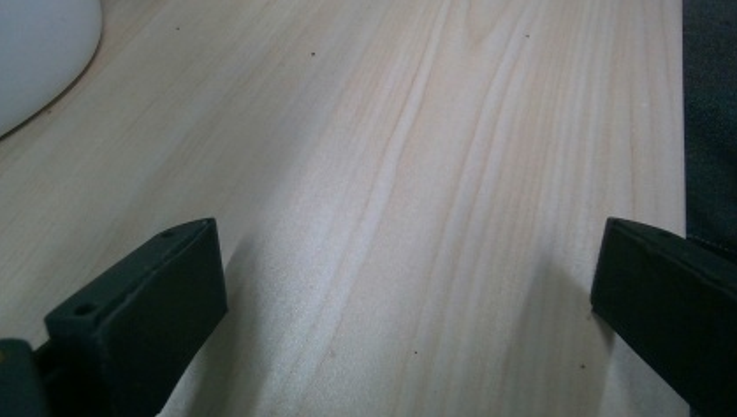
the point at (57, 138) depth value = 12 cm
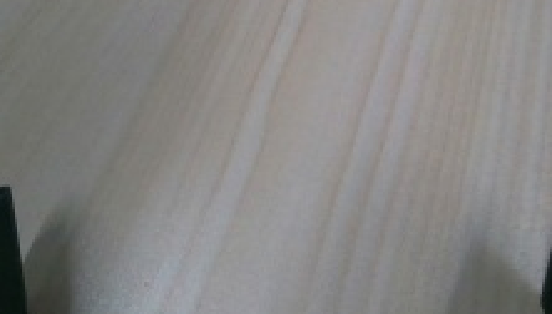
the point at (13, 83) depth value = 11 cm
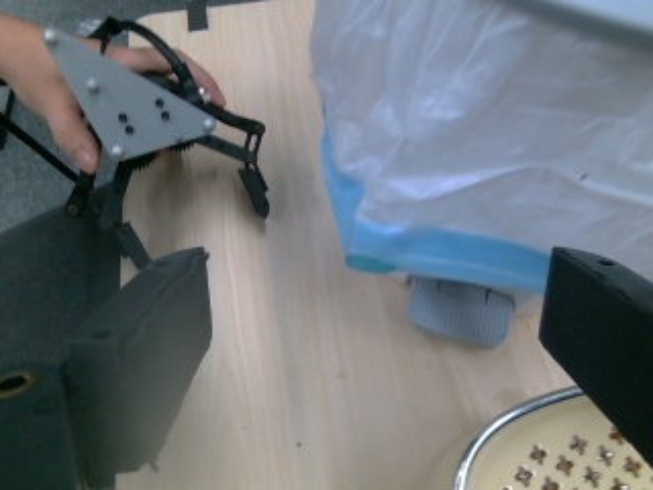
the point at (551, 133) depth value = 13 cm
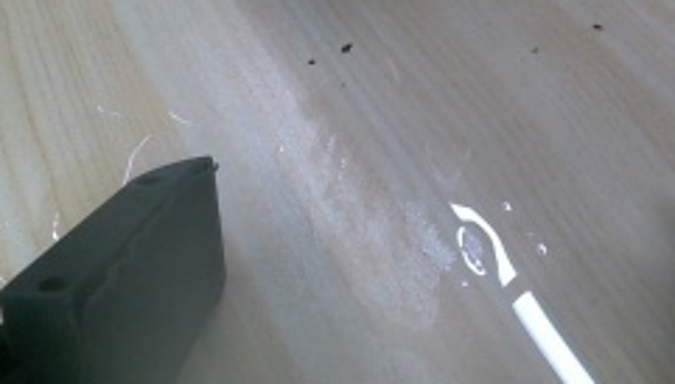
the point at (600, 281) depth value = 10 cm
